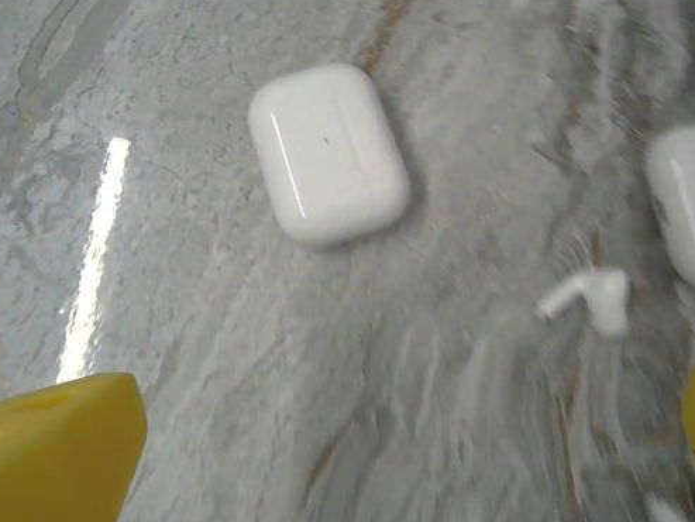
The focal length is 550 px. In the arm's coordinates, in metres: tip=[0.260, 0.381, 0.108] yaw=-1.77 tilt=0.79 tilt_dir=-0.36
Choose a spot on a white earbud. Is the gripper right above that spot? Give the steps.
White earbud: pixel (606, 295)
Going straight down, the gripper lands at: (370, 382)
Gap right in the picture ≈ 0.074 m
Gap up in the picture ≈ 0.026 m
Picture right, in the arm's axes = (cos(yaw), sin(yaw)) = (cos(-1.77), sin(-1.77)) = (-0.198, -0.980)
Picture up, in the arm's axes = (-sin(yaw), cos(yaw)) = (0.980, -0.198)
Move = gap right · picture right + gap up · picture up = 0.074 · (-0.198, -0.980) + 0.026 · (0.980, -0.198) = (0.011, -0.078) m
Goal = tip + move = (0.260, 0.381) + (0.011, -0.078) = (0.271, 0.303) m
Length of the move = √(0.011² + (-0.078)²) = 0.079 m
Lined up (within 0.02 m)? 0.079 ≥ 0.02, so no
